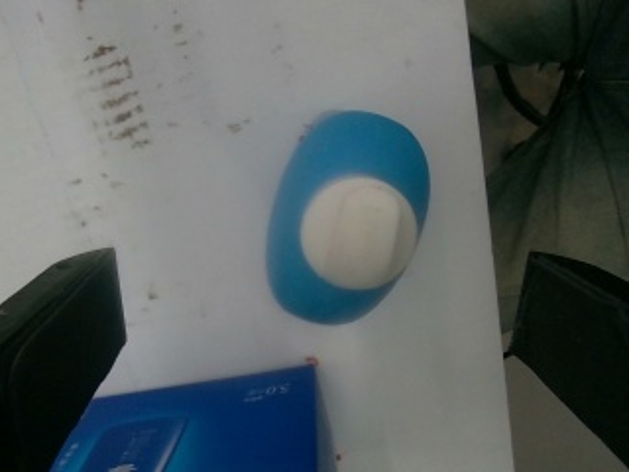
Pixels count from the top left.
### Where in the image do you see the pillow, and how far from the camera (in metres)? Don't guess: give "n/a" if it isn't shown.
n/a

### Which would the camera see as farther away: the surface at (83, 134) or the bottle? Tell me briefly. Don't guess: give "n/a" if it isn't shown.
The surface at (83, 134), I'd say.

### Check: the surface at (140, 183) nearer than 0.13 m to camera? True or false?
False.

